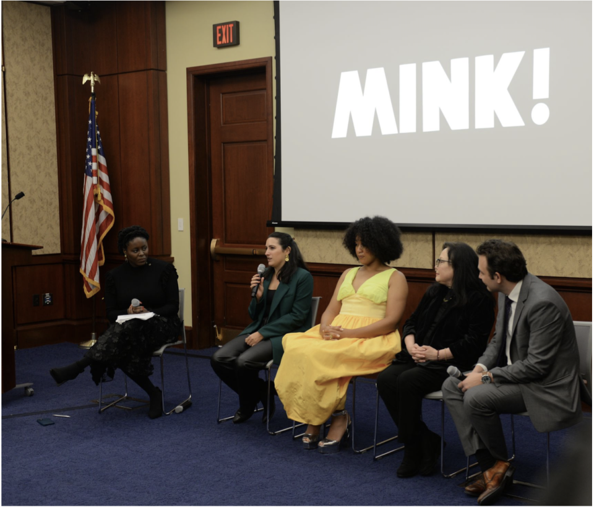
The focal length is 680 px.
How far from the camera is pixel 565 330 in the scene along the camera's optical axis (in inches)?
116

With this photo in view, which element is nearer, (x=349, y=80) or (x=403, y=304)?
(x=403, y=304)

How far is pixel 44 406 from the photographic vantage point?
15.0ft

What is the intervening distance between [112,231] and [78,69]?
1632 millimetres

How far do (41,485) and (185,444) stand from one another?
828mm

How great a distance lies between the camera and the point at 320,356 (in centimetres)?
360

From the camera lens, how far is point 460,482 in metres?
3.21

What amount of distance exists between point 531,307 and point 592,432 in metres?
2.27

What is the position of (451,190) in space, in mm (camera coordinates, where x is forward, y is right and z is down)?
(4684, 1065, -435)

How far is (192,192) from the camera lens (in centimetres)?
622

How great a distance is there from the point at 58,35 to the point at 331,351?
475 cm

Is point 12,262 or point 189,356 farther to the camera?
point 189,356

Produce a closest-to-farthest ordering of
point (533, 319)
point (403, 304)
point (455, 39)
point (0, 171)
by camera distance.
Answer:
point (533, 319)
point (403, 304)
point (455, 39)
point (0, 171)

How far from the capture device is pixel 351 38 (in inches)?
200

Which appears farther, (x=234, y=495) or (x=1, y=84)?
(x=1, y=84)

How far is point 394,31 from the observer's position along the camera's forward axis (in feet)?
15.9

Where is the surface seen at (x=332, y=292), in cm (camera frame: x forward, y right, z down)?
(532, 28, 31)

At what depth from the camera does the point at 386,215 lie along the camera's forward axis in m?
4.98

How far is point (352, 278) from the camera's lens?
12.9 ft

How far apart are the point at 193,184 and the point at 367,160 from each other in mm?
1868

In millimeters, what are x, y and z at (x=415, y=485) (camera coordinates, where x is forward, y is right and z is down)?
(3191, 557, 1088)

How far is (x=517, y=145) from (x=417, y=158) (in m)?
0.72

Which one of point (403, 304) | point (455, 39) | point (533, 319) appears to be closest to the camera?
point (533, 319)
